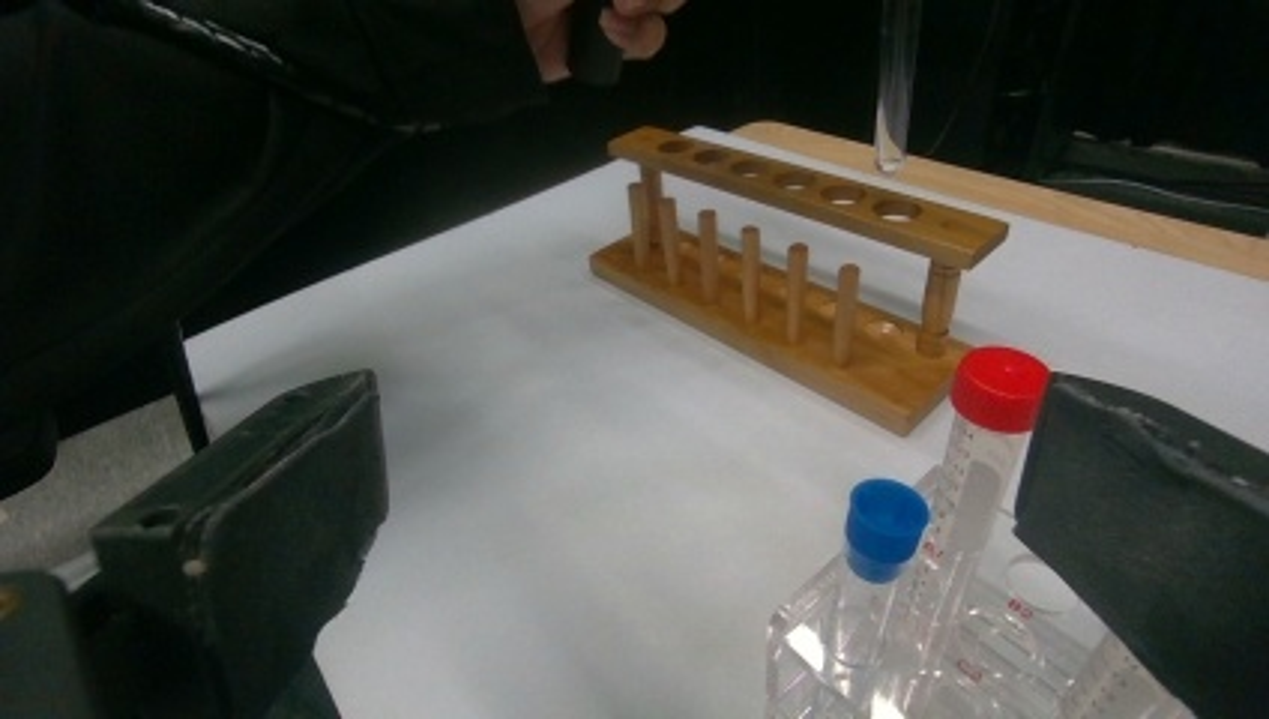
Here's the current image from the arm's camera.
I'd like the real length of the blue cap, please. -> The longest visible dimension of the blue cap is 22 millimeters.
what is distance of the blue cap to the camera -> The blue cap appears at a camera distance of 138 millimeters.
